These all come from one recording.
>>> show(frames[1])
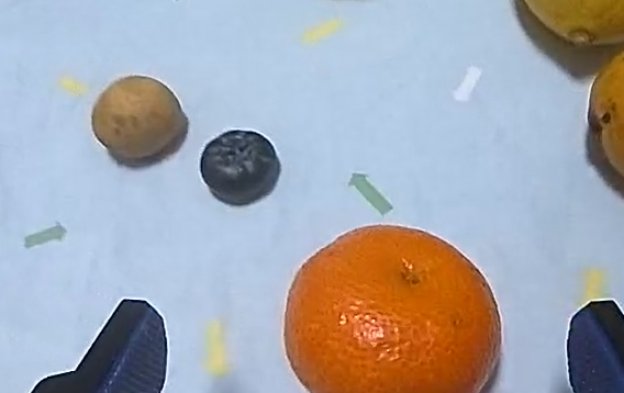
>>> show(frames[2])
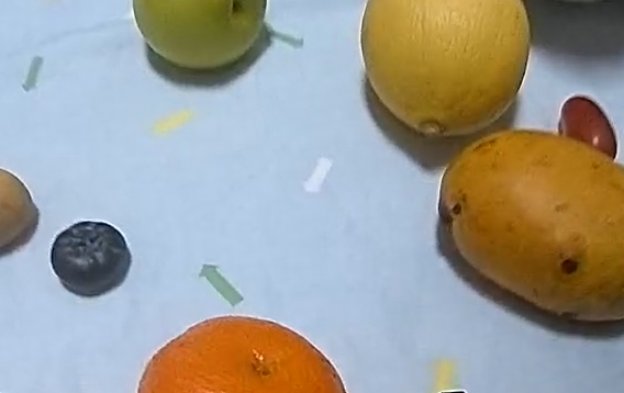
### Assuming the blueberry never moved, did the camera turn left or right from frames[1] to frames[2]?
Right.

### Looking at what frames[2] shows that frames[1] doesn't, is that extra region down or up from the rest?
Up.

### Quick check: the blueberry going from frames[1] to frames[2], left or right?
Left.

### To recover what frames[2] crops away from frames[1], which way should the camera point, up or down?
Down.

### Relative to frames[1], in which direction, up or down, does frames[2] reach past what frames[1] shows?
Up.

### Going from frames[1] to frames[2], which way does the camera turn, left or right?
Right.

